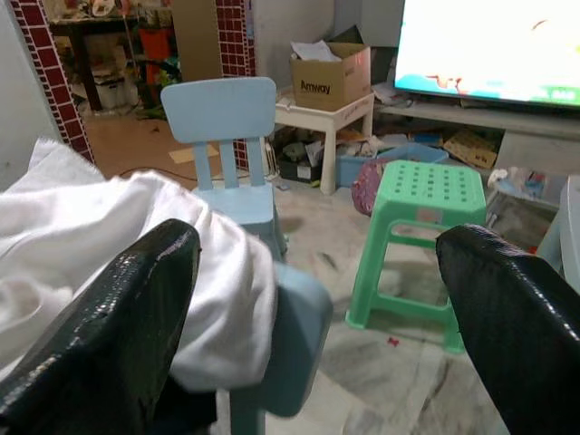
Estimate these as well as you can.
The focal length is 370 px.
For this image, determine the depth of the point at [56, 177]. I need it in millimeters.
It's roughly 408 mm from the lens.

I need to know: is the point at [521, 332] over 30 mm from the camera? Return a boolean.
true

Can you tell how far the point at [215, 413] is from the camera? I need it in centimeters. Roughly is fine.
I'd estimate 28 cm.

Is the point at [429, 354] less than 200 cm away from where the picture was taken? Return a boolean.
true

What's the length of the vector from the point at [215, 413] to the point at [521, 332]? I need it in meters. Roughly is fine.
Roughly 0.27 m in a straight line.

